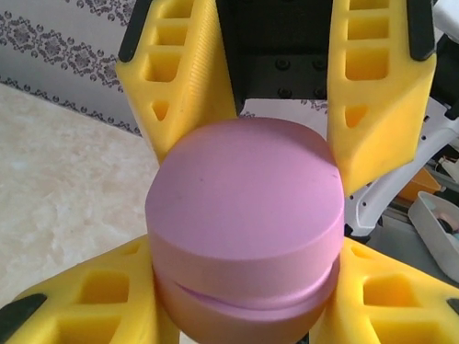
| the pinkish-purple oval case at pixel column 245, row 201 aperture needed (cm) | 3.8 |
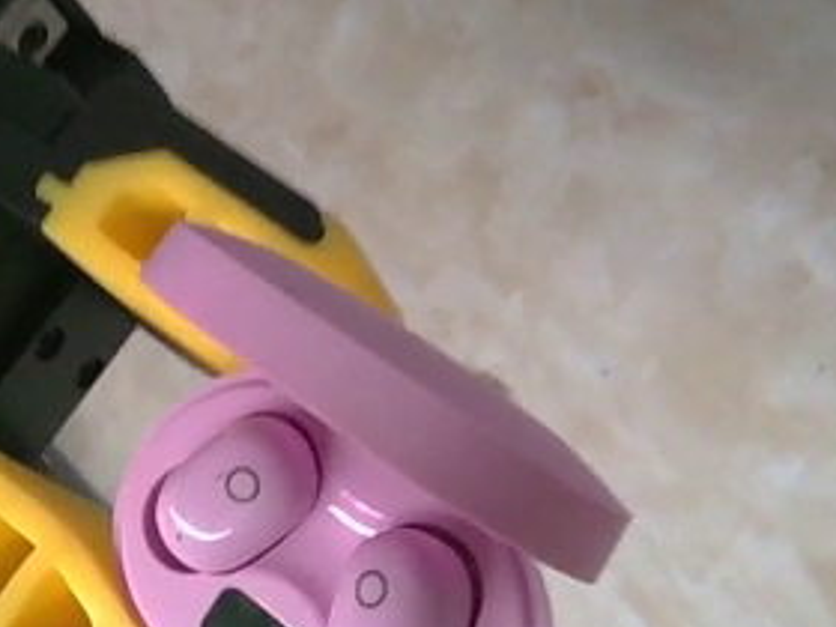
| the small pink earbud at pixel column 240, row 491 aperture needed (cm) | 1.4 |
